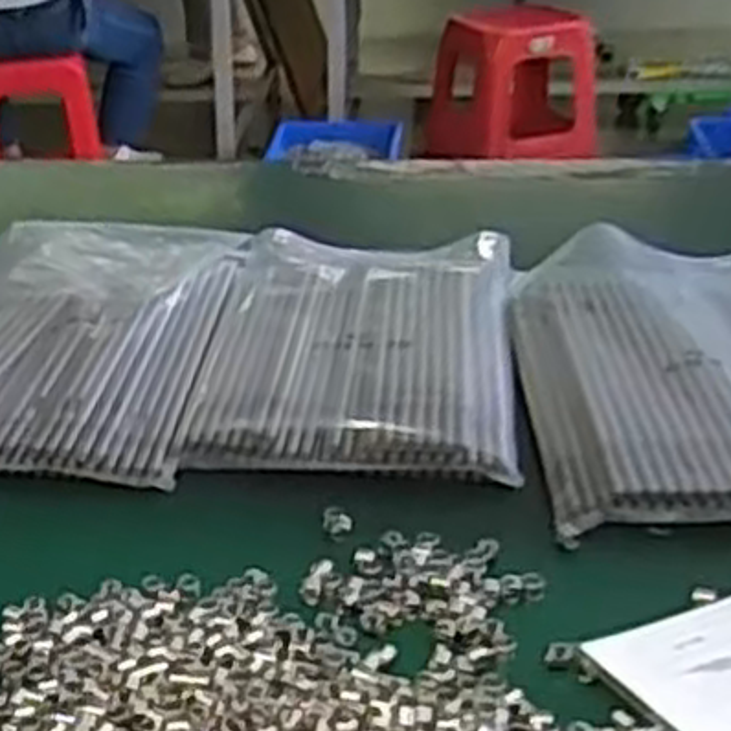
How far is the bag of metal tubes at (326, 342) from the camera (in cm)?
81.8
